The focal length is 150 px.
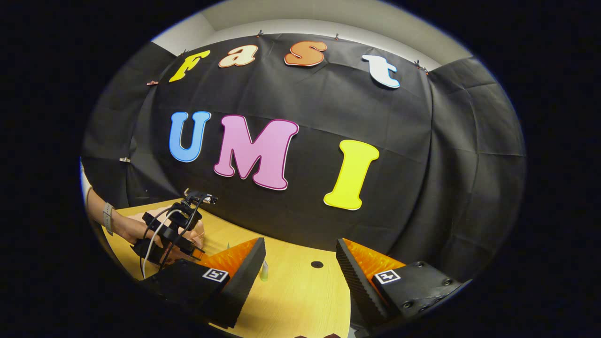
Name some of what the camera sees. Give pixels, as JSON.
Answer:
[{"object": "wristband", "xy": [109, 218]}, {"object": "suitcase", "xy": [141, 218]}]

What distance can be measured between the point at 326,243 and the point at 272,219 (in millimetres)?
294

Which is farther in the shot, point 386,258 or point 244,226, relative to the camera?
point 244,226

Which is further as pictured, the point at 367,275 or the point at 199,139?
the point at 199,139

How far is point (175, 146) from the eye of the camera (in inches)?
24.63

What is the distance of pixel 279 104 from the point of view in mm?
539

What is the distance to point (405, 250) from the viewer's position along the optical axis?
494mm

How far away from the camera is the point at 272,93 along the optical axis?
21.02 inches

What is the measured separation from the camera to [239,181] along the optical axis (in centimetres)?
62.4

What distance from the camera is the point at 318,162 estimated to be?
1.839 feet

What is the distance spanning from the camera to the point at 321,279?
1.458 ft

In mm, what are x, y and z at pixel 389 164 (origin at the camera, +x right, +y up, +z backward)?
(351, 40, -525)

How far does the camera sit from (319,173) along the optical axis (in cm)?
56.8

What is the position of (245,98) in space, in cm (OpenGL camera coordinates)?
(-24.6, 37.5, -54.7)

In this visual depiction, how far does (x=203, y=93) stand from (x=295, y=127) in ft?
1.94

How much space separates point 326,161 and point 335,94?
12.47 inches

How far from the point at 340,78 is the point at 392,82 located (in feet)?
0.84
